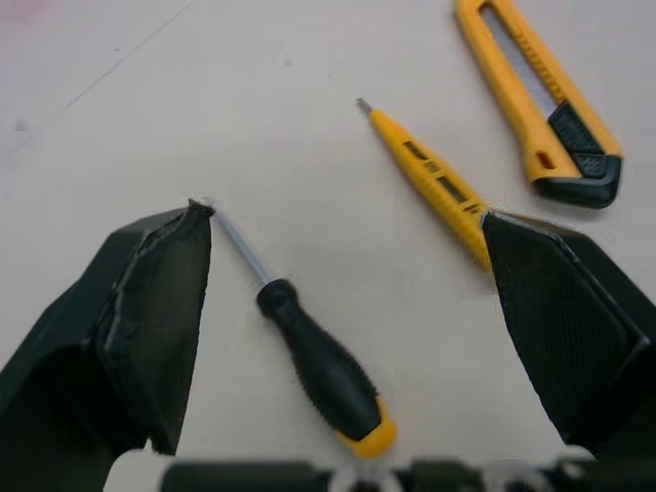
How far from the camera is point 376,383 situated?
6.25 inches

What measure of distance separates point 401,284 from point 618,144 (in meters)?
0.108

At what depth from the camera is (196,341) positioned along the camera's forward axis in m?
0.084

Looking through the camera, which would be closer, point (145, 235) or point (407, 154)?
point (145, 235)

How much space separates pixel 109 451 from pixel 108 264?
2.9cm

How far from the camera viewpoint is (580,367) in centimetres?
6.3

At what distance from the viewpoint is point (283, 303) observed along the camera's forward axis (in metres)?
0.180

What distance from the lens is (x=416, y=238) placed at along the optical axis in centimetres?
18.2

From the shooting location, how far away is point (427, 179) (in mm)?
186

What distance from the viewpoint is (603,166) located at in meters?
0.165

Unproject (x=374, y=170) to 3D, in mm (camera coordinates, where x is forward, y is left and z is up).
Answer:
(209, -24, 39)

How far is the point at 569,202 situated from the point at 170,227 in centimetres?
16.2

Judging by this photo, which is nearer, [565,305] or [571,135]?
[565,305]

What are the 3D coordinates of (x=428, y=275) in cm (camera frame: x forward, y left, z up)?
(17.1, -4.3, -1.2)

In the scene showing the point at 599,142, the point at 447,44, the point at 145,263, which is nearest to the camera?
the point at 145,263

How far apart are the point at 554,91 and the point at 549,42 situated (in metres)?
0.040

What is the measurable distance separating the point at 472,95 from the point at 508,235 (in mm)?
155

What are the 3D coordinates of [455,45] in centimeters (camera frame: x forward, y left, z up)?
(23.7, -7.6, 11.9)

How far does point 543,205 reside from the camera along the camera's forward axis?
0.564 feet

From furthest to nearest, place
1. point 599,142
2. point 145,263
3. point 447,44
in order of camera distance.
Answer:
point 447,44
point 599,142
point 145,263

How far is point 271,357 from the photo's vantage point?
0.581 feet

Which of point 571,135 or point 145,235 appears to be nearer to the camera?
point 145,235
